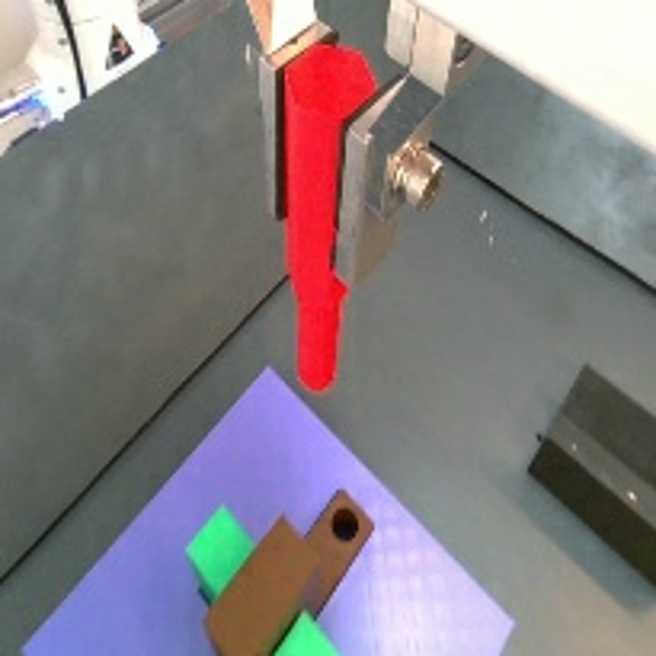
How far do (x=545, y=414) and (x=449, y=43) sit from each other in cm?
42.8

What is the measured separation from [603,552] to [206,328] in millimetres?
373

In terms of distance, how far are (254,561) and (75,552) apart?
215 millimetres

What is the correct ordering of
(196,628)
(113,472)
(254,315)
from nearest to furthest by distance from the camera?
1. (196,628)
2. (113,472)
3. (254,315)

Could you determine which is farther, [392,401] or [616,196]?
[616,196]

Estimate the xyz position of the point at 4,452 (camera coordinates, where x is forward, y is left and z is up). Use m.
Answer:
(0.381, 0.257, -0.075)

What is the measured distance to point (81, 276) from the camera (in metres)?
0.41

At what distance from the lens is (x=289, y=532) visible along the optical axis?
0.28 meters

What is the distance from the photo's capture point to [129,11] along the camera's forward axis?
54.2 cm

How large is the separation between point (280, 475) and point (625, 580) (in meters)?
0.28

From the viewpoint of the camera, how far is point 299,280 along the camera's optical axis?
0.537ft

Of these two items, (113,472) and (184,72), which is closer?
(113,472)

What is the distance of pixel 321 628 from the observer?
33.0 cm

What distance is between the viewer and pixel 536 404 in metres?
0.48

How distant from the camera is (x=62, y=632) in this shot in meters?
0.32

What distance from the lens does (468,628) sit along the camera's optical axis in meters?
0.34

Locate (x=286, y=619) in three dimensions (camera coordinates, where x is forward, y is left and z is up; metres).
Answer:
(0.266, 0.022, -0.116)

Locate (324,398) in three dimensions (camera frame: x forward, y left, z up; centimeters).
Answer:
(47.6, 0.4, -5.0)

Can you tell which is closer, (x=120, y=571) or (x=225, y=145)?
(x=120, y=571)

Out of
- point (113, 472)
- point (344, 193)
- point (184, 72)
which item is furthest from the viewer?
point (184, 72)

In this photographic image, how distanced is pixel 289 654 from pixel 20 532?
25.4 centimetres

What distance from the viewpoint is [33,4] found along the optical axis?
1.676 feet

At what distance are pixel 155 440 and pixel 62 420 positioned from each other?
0.08 m
